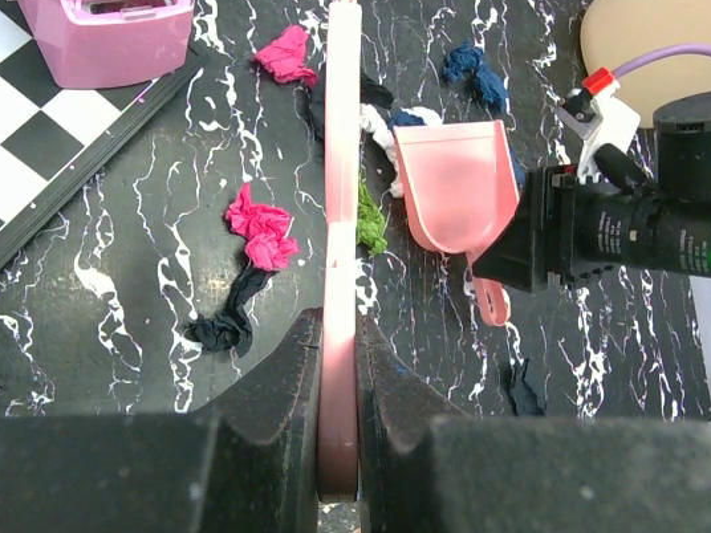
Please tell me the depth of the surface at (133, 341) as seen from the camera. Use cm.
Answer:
35.9 cm
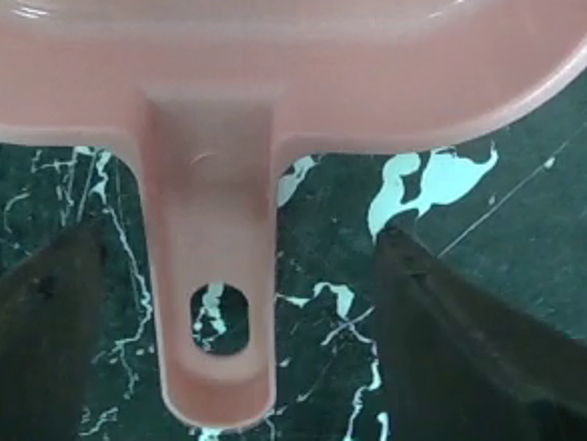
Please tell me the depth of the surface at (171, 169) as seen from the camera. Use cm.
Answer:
14.9 cm
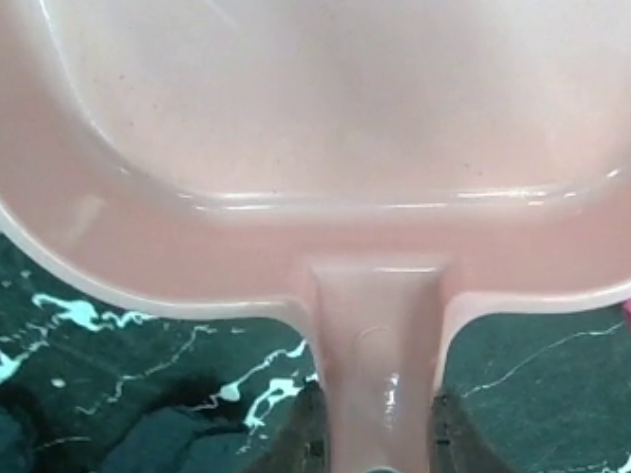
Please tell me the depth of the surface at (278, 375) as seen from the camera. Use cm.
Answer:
26.0 cm
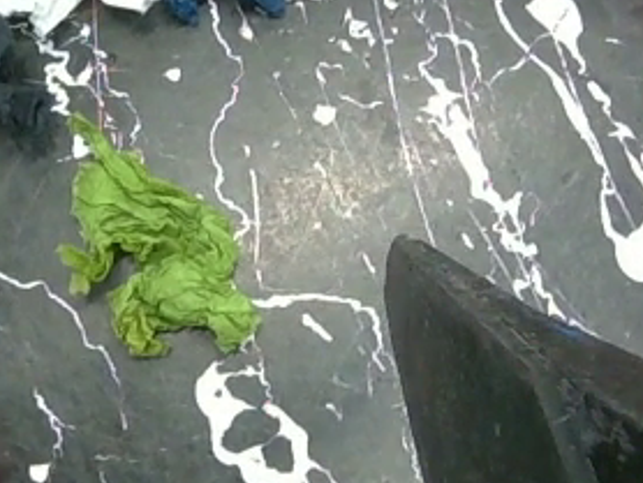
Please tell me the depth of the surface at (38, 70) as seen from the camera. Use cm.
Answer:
27.6 cm
